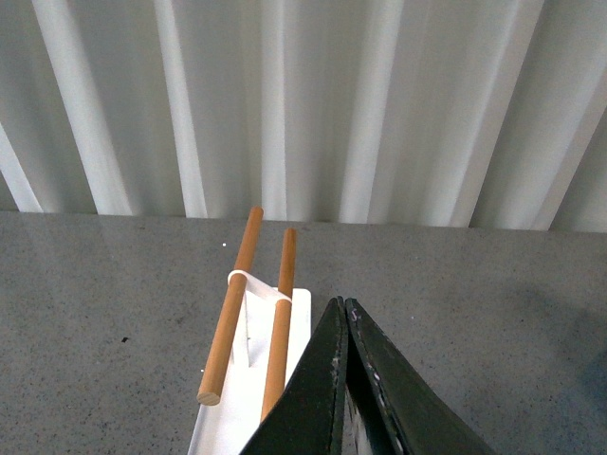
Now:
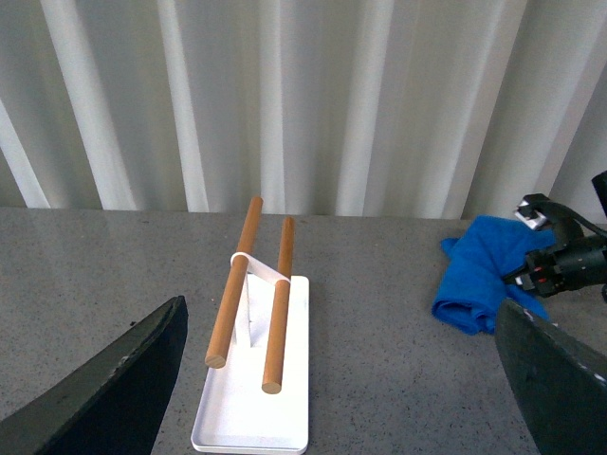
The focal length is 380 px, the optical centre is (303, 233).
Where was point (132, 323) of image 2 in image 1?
[124, 339]
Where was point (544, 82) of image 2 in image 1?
[560, 86]
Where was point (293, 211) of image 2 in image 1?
[295, 218]
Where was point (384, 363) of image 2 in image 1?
hidden
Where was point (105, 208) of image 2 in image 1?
[100, 212]
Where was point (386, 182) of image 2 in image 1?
[392, 189]
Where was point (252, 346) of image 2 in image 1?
[251, 366]
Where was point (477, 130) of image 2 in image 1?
[488, 136]
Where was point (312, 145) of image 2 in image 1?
[315, 150]
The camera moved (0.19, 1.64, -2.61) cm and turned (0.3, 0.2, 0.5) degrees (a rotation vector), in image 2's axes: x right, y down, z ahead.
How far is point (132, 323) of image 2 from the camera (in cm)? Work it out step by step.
In image 1: (124, 339)
Lens distortion: small
Corrected for the turn = (124, 339) rotated by (-0.3, -0.2, -0.5) degrees = (123, 343)
Parallax in y = 343 - 323 = 20 px
Pixels from centre = 343 - 233 = 110 px
Depth = (focal length × move down - pixels from centre × move ahead) / parallax = (380 × 1.64 - 110 × (-2.61)) / 20 = (623.2 - (-287.1)) / 20 = 910.3 / 20 = 45.5 cm
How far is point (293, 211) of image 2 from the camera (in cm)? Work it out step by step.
In image 1: (295, 218)
Lens distortion: small
Corrected for the turn = (295, 218) rotated by (-0.3, -0.2, -0.5) degrees = (294, 220)
Parallax in y = 220 - 211 = 9 px, too small to triangulate
Depth ≈ 69.8 cm
